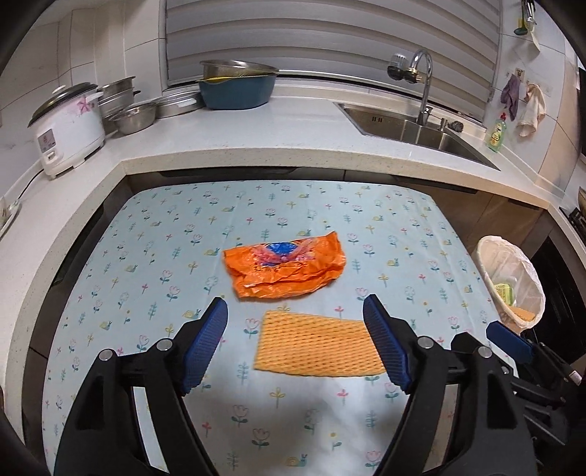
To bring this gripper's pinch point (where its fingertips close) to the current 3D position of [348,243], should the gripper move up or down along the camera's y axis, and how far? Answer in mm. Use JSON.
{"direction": "up", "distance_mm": 27}

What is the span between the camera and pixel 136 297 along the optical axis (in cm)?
24.2

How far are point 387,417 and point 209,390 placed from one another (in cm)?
18.0

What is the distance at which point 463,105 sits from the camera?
0.80m

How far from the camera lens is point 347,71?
0.76 metres

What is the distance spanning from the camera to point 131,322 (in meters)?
0.21

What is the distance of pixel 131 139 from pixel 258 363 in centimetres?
65.7

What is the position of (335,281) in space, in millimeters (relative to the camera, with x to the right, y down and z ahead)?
(52, 55, 277)

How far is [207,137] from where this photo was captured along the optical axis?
0.44 metres

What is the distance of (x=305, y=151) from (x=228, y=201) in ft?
0.56

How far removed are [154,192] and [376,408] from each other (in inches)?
21.01

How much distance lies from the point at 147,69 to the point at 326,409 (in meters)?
1.23

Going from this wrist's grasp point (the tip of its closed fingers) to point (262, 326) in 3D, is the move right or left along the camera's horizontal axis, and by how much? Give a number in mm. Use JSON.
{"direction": "left", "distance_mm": 34}

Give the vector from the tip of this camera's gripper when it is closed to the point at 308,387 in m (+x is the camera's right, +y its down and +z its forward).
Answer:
(0.014, 0.111, 0.054)

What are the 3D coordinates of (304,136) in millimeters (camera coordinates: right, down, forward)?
(22, -219, 452)

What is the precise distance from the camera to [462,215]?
54.4cm

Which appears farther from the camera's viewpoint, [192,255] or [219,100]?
[219,100]

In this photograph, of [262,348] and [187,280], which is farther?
[187,280]

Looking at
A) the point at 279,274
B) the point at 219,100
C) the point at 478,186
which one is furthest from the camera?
the point at 219,100

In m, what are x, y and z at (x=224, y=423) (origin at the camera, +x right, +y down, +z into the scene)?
(-0.065, 0.175, 0.152)

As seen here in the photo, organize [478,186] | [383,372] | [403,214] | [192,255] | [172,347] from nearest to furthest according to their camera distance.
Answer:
[172,347] → [383,372] → [192,255] → [403,214] → [478,186]

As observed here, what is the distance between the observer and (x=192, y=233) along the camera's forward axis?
330 millimetres

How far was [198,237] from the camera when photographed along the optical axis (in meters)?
0.32

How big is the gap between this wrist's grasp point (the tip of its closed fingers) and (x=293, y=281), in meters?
0.13

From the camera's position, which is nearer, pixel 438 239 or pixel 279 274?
pixel 279 274

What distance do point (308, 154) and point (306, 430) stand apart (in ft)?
1.40

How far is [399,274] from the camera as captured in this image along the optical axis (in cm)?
28.6
